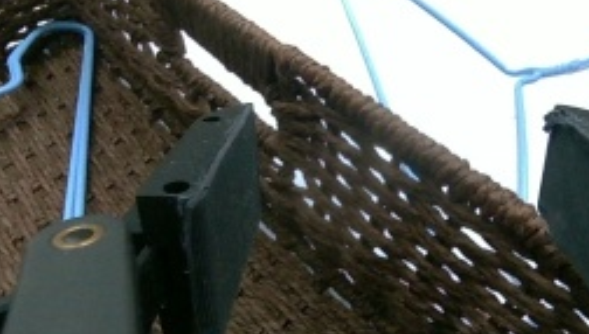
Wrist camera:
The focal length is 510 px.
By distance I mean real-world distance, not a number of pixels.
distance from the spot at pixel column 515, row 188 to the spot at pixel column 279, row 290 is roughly 14.0 cm
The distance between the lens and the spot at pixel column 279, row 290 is 24.3 cm.
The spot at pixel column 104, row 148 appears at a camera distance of 30.6 cm.
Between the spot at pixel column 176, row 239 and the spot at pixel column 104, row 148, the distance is 24.4 cm.
